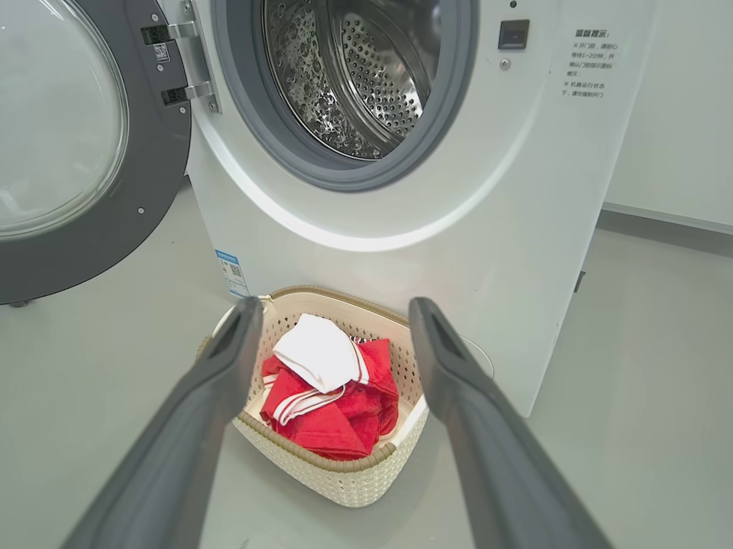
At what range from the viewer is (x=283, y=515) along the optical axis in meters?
0.444

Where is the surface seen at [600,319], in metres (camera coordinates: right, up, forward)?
(0.434, -0.086, 0.740)

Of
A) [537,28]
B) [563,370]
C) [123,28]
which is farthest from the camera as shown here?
[563,370]

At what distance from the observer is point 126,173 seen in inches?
17.51

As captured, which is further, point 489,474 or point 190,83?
point 190,83

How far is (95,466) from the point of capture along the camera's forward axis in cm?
49.0

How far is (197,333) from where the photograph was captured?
735 mm

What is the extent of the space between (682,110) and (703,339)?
0.451 meters

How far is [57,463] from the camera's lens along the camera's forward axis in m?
0.491

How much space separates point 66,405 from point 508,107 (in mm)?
797

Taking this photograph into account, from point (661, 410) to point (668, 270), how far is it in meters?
0.413

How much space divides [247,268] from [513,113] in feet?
1.598

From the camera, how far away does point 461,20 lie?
0.352m

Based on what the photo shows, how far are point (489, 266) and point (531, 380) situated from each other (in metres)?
0.177

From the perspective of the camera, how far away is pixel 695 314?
2.418ft

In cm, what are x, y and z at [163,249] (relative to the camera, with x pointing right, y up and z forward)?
(-59.8, 7.6, 105.3)

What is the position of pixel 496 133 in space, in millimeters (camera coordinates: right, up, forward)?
(123, 134, 383)

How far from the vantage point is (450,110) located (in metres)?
0.395

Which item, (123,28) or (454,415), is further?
(123,28)

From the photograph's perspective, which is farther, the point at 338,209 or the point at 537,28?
the point at 338,209

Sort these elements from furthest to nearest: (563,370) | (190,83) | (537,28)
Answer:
1. (563,370)
2. (190,83)
3. (537,28)

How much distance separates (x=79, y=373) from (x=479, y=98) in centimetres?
80.7

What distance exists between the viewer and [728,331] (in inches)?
27.41
